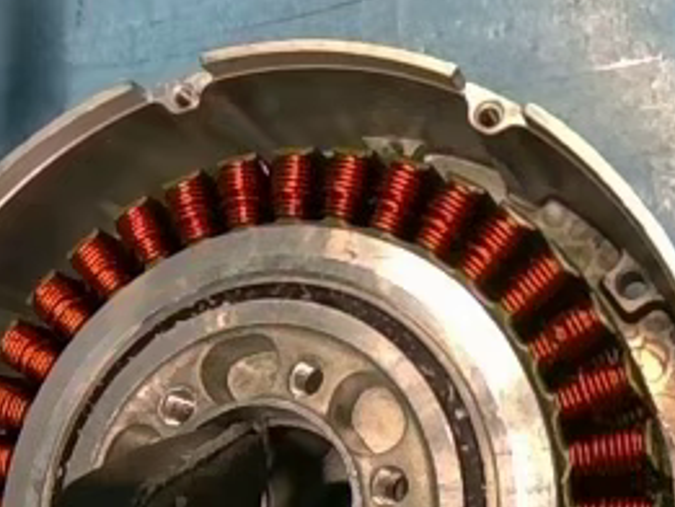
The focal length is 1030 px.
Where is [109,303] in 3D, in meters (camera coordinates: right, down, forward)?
(-0.024, 0.006, 0.115)

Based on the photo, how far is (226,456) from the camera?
9.7 centimetres

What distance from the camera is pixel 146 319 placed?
0.368 ft

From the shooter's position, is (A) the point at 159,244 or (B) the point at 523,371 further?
(A) the point at 159,244

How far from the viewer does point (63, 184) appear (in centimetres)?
12.1

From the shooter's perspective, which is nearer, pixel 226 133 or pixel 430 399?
pixel 430 399

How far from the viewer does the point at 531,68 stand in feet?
0.438

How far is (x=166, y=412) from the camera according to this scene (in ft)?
0.355

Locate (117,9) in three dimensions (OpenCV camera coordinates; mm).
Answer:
(-31, -36, 162)

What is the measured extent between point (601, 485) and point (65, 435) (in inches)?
2.21

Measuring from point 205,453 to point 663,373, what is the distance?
4.4 centimetres

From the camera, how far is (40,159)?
0.119 metres

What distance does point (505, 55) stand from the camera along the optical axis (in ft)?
0.445

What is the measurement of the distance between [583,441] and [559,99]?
53 mm

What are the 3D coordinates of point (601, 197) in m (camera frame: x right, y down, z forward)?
(0.026, -0.006, 0.100)

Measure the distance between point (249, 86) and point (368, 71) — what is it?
0.53 inches

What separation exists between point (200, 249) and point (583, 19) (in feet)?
0.193

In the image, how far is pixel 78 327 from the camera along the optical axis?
116 millimetres

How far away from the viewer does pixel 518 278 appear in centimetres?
9.9
